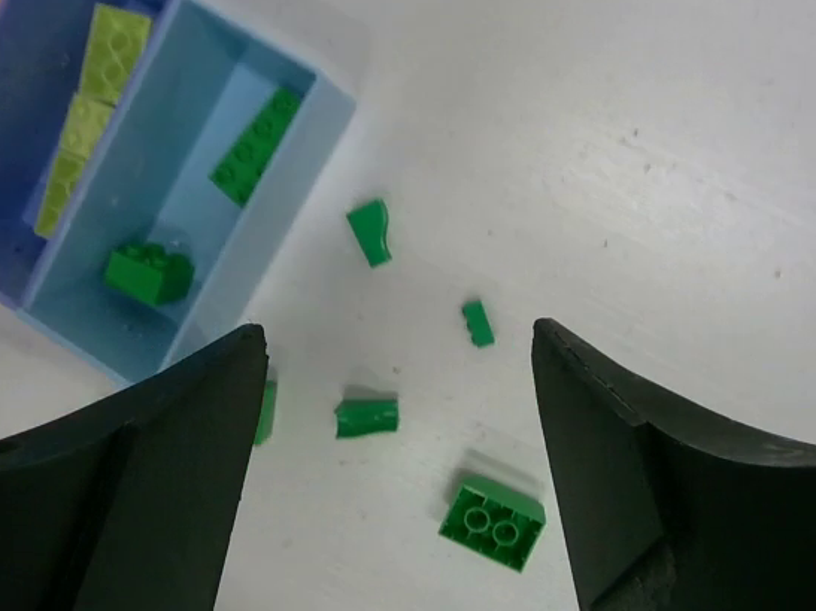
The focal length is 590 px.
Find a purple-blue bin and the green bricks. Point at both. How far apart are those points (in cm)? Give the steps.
Purple-blue bin: at (21, 75), depth ~ 29.0 cm
Green bricks: at (493, 522), depth ~ 30.6 cm
Offset across the image ~ 32.9 cm
Depth offset = 30.6 - 29.0 = 1.6 cm
Total distance = sqrt(offset across the image**2 + depth offset**2) = sqrt(32.9**2 + 1.6**2) = 32.9 cm
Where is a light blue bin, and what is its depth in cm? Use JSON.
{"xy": [223, 75], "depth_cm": 31.3}
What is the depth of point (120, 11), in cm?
30.2
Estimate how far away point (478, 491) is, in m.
0.30
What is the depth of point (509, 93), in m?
0.31
